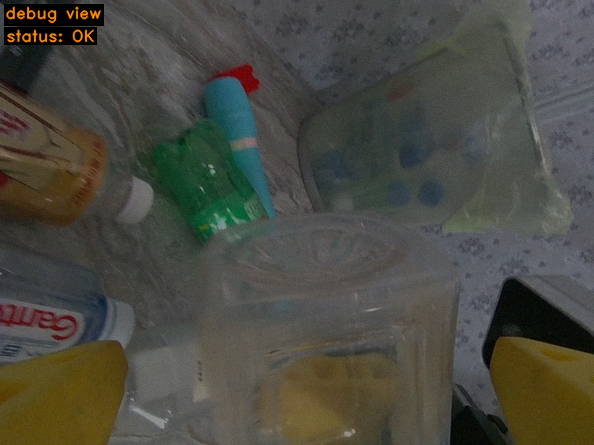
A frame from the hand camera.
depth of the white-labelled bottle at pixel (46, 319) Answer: 158 millimetres or so.
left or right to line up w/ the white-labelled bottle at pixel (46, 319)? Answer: Left, that's it.
